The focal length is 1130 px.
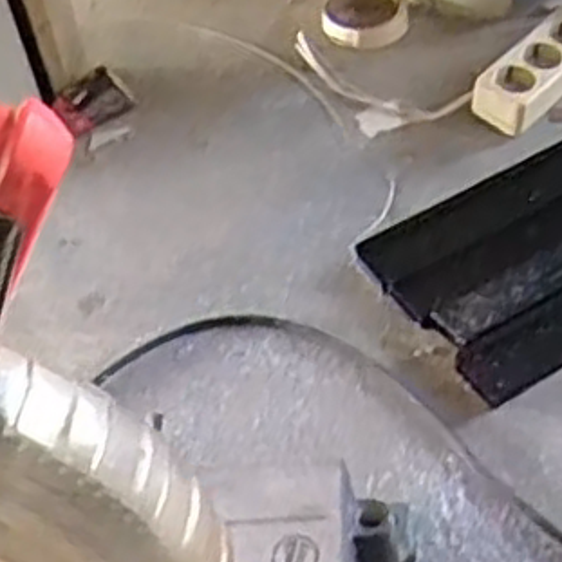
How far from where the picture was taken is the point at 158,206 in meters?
0.997

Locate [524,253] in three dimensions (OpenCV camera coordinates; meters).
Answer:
(0.189, -0.021, 0.867)

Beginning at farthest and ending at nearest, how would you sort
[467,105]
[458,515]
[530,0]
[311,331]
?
[530,0], [467,105], [311,331], [458,515]

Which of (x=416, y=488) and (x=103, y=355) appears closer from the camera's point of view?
(x=416, y=488)

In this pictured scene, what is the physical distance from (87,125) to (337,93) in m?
0.245

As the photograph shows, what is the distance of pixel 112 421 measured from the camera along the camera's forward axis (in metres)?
0.353

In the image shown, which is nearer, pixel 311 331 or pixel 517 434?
pixel 517 434

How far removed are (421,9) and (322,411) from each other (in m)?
0.510

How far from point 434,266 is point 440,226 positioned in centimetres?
3.4

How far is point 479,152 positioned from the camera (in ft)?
3.227

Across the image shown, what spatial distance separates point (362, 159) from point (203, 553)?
660mm

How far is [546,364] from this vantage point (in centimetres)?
81.3

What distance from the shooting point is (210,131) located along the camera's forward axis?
1077mm

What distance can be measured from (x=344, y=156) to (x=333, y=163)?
0.046 feet

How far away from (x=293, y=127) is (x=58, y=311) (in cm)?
28.0

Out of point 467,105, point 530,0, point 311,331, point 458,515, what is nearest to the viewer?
point 458,515

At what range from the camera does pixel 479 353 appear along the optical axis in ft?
2.711

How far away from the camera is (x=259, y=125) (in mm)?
1062

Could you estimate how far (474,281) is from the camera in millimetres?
868

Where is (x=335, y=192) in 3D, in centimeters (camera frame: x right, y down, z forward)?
(4.7, -7.7, 97.3)

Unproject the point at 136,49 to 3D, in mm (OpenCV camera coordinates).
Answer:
(-146, -234, 1131)

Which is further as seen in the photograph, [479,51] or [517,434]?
[479,51]

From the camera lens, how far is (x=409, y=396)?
818 millimetres
